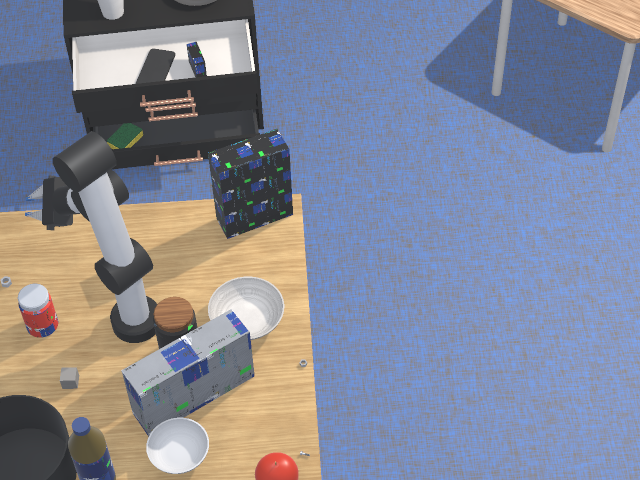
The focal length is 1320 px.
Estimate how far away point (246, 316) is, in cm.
259.9
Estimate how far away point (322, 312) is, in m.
3.501
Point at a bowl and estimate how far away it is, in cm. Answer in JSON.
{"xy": [249, 304], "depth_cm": 261.7}
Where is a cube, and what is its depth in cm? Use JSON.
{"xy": [69, 378], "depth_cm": 249.0}
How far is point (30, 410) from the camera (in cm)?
240.4
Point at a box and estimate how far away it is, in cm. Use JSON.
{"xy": [251, 183], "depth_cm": 262.2}
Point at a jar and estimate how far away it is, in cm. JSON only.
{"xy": [37, 310], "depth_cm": 251.0}
